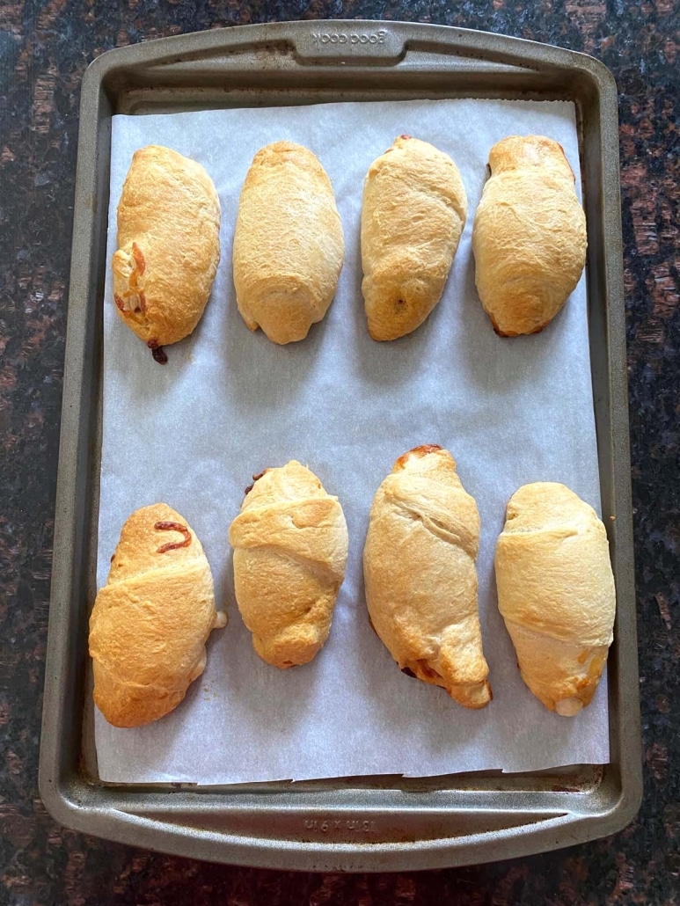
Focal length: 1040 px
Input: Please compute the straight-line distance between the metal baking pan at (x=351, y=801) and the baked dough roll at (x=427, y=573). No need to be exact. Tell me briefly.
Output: Best guess: 0.10 m.
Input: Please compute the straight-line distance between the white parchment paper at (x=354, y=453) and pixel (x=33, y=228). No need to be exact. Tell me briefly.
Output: Best guess: 0.18 m.
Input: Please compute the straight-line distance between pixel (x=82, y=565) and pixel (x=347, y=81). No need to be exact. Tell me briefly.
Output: Best guess: 0.24 m.
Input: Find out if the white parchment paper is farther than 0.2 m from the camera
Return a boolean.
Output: True
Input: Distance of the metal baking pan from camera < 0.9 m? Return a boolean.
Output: True
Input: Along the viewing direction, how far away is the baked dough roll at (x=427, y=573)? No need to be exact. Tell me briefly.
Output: Around 0.42 m.
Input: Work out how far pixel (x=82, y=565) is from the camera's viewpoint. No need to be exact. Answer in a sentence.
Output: The camera is 0.43 m from pixel (x=82, y=565).
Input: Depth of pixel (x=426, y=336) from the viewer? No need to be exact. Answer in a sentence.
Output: The depth is 0.45 m.
